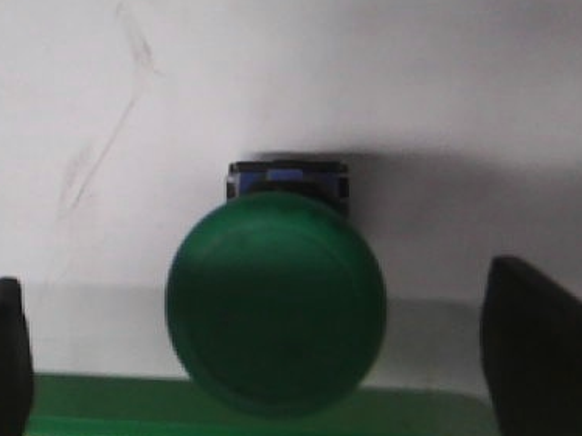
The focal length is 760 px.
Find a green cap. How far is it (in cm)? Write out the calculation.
Position in the image: (278, 300)
Edge pixels: (275, 191), (275, 415)
Span in the image = 415 - 191 = 224 px
True span ≈ 3.8 cm
Depth = focal length × true span / span in the image = 760 × 3.8 / 224 = 12.9 cm
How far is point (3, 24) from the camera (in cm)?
21.4
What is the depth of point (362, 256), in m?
0.13
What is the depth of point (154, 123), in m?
0.21
